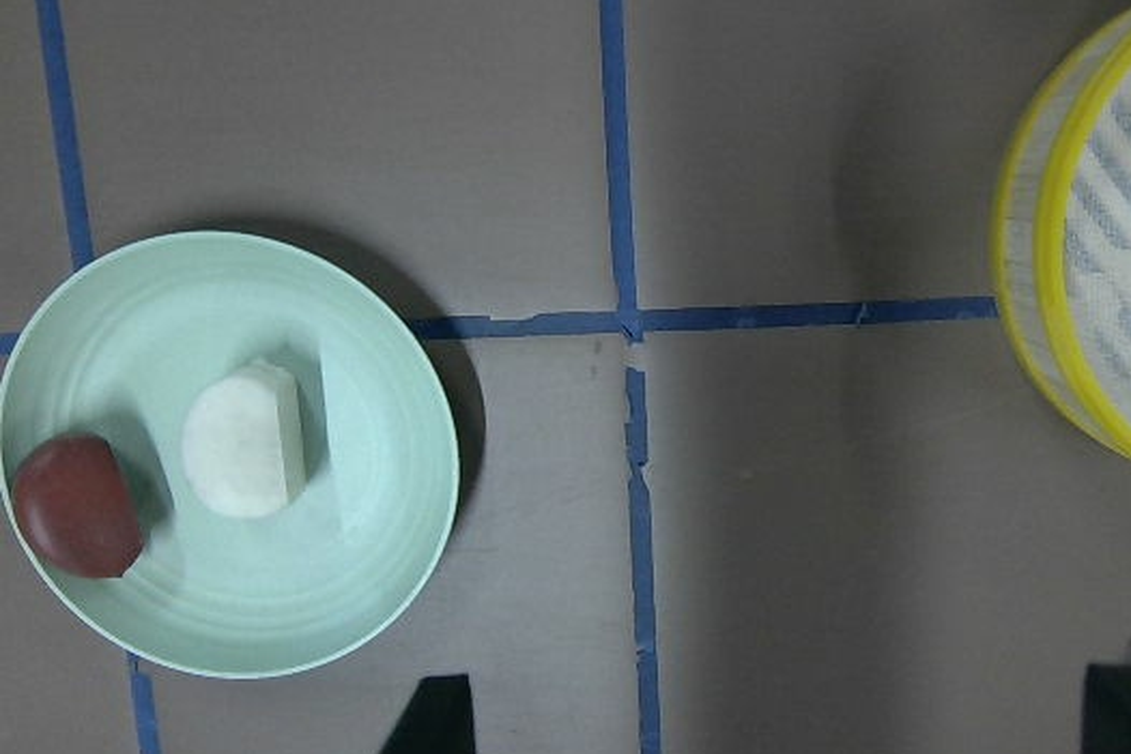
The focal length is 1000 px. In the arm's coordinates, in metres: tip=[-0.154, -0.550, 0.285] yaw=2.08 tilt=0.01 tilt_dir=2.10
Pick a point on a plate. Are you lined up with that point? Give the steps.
Plate: at (280, 593)
Where the gripper would land: (718, 391)
Offset right in the image: about -0.206 m
Offset up in the image: about -0.090 m
Image right, in the arm's axes = (cos(yaw), sin(yaw)) = (cos(2.08), sin(2.08)) = (-0.487, 0.873)
Image up, in the arm's axes = (-sin(yaw), cos(yaw)) = (-0.873, -0.487)
Move = offset right * image right + offset up * image up = -0.206 * (-0.487, 0.873) + (-0.090) * (-0.873, -0.487) = (0.179, -0.136) m
Target = tip + move = (-0.154, -0.550) + (0.179, -0.136) = (0.025, -0.686) m
Length of the move = sqrt(0.179^2 + (-0.136)^2) = 0.225 m
Lined up (within 0.02 m)? 0.225 >= 0.02, so no
